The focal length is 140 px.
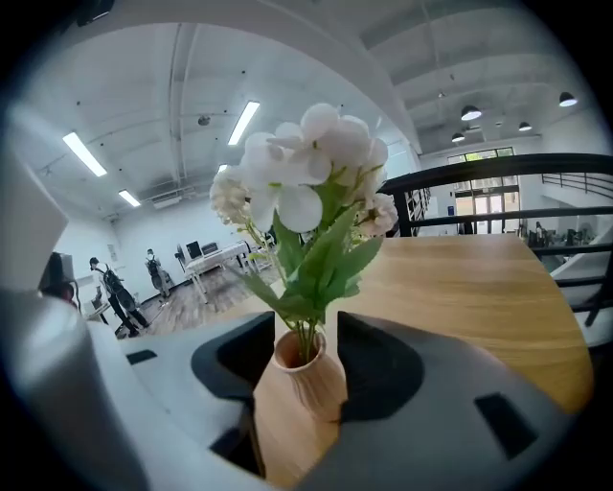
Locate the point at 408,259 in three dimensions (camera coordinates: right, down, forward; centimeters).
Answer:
(33.2, 5.3, 41.3)

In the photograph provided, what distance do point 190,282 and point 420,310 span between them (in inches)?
236.49

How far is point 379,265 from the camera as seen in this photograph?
0.445 meters

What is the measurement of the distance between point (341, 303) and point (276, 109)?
164.84 inches

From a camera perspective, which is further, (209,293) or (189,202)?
(189,202)

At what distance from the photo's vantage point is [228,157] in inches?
161.63

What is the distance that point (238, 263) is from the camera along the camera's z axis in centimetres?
450.8

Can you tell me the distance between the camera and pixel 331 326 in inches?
10.42

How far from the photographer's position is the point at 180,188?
12.010 ft

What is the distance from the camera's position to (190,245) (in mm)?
3732

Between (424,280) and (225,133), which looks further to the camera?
(225,133)

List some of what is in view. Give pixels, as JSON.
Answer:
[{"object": "small tan vase", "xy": [319, 385]}]

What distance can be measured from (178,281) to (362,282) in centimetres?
600.8

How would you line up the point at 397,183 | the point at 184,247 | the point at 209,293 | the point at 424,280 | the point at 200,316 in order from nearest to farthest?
the point at 424,280, the point at 397,183, the point at 200,316, the point at 209,293, the point at 184,247

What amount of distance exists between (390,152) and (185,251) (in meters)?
7.756

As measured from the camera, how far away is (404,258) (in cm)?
42.7

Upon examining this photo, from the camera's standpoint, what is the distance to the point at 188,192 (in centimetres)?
392.9

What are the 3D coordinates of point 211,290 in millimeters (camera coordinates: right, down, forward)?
(-2179, 1074, 2862)
